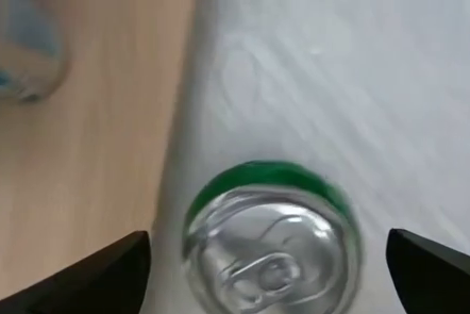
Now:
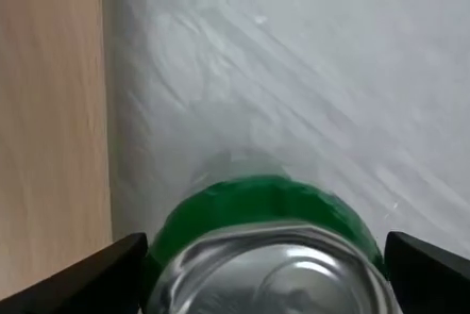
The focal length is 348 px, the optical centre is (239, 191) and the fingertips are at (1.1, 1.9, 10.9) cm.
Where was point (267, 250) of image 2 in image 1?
[277, 205]
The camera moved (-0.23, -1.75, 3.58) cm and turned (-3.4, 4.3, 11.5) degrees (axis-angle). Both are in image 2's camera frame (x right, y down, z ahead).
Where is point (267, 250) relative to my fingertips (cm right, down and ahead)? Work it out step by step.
Match in image 1: (277, 205)
Lens distortion: small
With the camera's turn undone = (277, 205) rotated by (3.4, -4.3, -11.5) degrees = (251, 179)
Shift in y = 179 - 250 = -71 px
Pixels from centre = 179 - 191 = -12 px
Depth = (focal length * move down - pixels from centre * move ahead) / shift = (348 * (-1.75) - (-12) * 3.58) / (-71) = (-609 - (-42.96)) / (-71) = -566.04 / (-71) = 8.0 cm
Right of the camera = (x - centre x) * depth / focal length = (267 - 239) * 8.0 / 348 = 0.6 cm
Down from the camera = (y - centre y) * depth / focal length = (250 - 191) * 8.0 / 348 = 1.4 cm
Offset = (right, down, depth) - fingertips = (0.6, 1.4, 8.0) - (1.1, 1.9, 10.9) = (-0.5, -0.5, -2.9) cm
Between the fingers? maybe
